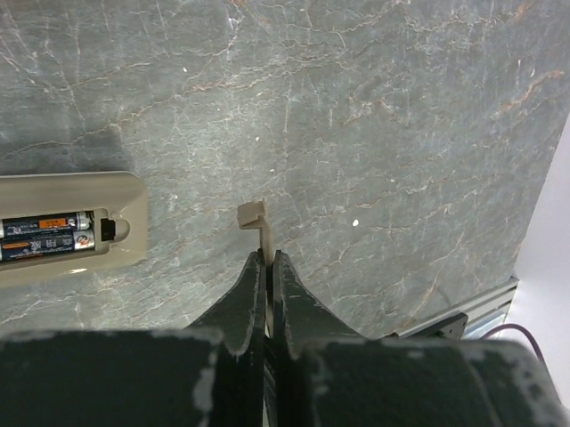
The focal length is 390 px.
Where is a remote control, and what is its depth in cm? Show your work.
Position in the image: (17, 209)
Opposite edges: (17, 175), (21, 284)
Span in the image = sqrt((21 - 17)^2 + (284 - 175)^2) = 109 px
True span: about 4.9 cm
Distance from the camera = focal length * true span / span in the image = 390 * 4.9 / 109 = 17.5 cm
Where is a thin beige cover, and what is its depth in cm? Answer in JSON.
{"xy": [255, 217], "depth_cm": 13.1}
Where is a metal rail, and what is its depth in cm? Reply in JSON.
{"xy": [471, 307], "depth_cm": 59.2}
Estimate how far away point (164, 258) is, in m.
0.23
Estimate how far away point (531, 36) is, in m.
0.43
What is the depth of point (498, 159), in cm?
48.3
